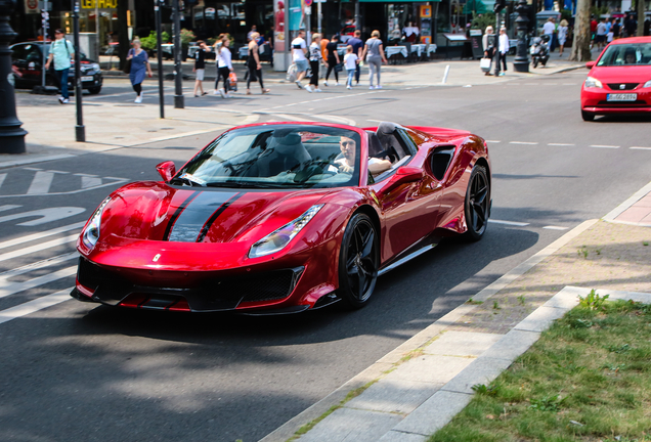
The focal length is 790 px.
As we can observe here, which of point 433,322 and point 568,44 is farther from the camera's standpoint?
point 568,44

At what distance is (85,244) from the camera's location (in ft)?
17.3

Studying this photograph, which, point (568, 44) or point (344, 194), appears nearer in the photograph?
point (344, 194)

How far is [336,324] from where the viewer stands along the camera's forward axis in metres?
5.27

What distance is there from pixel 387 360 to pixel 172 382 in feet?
3.93

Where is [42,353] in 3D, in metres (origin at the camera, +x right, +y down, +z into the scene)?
(-1.68, 0.79, 4.68)

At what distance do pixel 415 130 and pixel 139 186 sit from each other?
2.81m

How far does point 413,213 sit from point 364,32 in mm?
41788

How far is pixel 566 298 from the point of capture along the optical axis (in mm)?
5328

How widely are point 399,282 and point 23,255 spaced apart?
3437mm

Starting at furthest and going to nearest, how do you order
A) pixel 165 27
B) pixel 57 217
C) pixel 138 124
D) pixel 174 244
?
pixel 165 27
pixel 138 124
pixel 57 217
pixel 174 244

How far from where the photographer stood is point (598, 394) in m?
3.66

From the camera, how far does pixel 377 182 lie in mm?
6023

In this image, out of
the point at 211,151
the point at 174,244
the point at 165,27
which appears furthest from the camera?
the point at 165,27

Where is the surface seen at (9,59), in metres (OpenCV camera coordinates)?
(-5.47, -2.79, 13.66)

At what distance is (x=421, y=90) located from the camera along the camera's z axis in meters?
26.9

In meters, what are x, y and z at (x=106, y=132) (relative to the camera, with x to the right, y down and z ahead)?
(-4.75, -1.92, 17.12)

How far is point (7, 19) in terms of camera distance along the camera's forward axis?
521 inches

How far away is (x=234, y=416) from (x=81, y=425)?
715 mm

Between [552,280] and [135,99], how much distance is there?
20287 mm

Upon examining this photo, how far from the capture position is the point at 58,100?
922 inches

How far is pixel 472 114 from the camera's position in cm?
1948

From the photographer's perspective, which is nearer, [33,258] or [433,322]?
[433,322]
